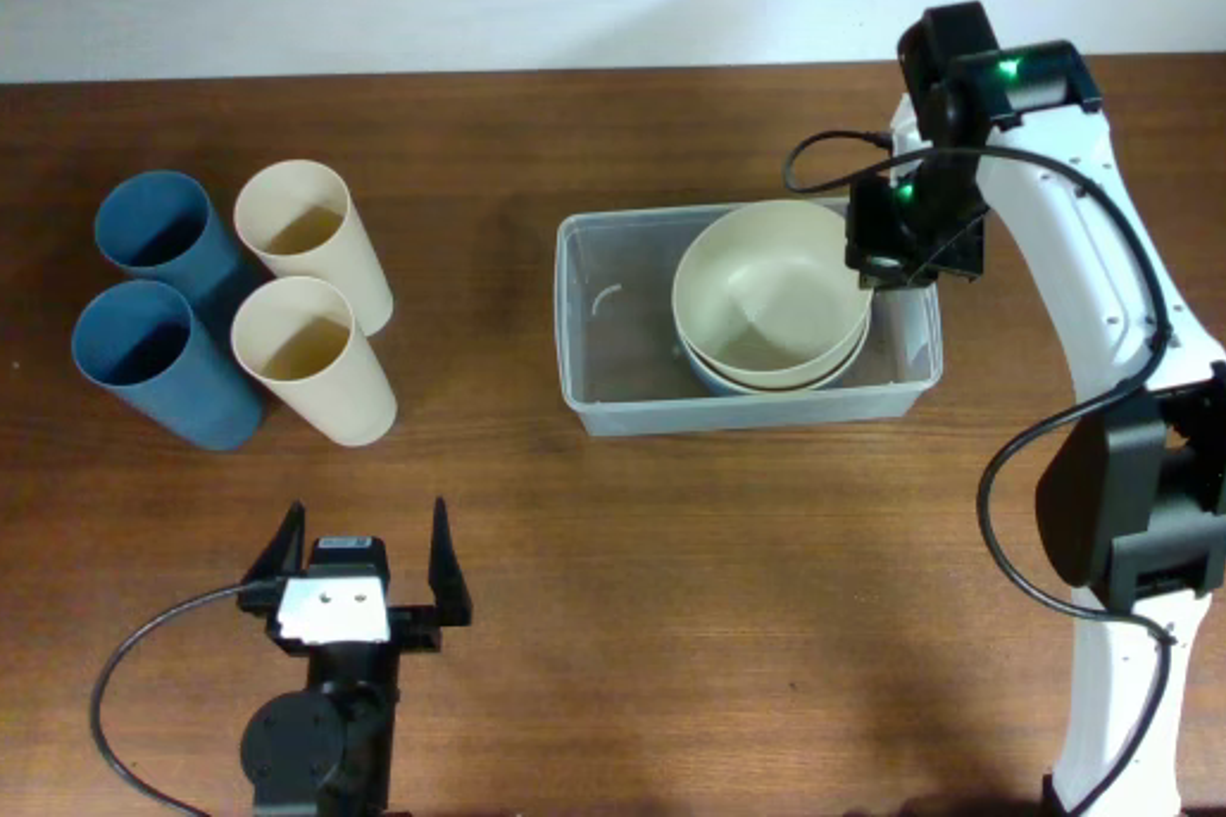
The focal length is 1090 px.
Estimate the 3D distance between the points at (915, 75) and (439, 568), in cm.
45.4
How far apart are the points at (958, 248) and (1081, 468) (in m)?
0.285
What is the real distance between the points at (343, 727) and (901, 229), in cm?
48.2
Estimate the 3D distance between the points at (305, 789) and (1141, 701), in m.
0.463
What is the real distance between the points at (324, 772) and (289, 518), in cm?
21.3
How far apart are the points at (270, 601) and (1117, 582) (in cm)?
51.1
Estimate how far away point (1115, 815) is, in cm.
65.7
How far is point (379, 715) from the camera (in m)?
0.680
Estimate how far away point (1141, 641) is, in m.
0.590
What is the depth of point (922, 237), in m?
0.756
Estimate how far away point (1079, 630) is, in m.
0.633
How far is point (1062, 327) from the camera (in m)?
0.587
